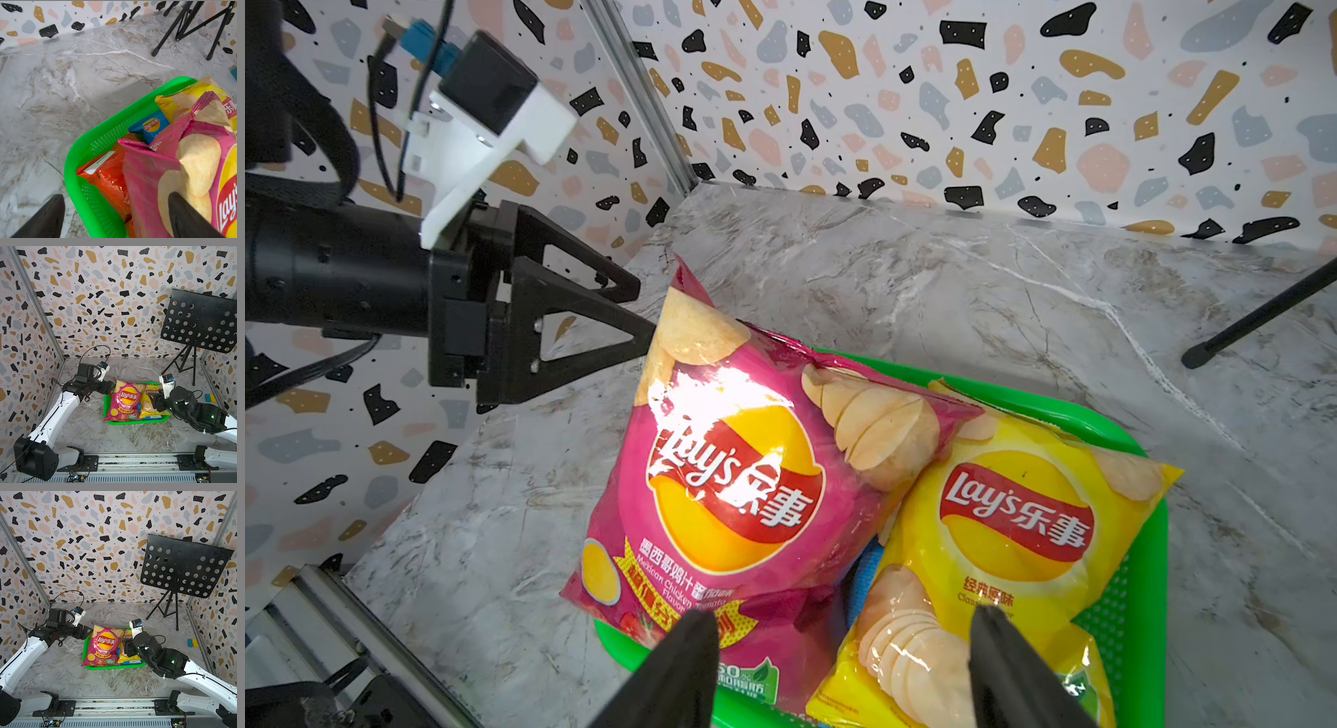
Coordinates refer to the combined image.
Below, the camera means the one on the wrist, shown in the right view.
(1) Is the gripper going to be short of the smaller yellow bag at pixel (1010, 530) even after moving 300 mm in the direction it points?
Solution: No
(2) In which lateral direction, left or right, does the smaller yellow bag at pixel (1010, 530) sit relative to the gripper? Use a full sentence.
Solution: The lateral correction needed for the smaller yellow bag at pixel (1010, 530) is to the right.
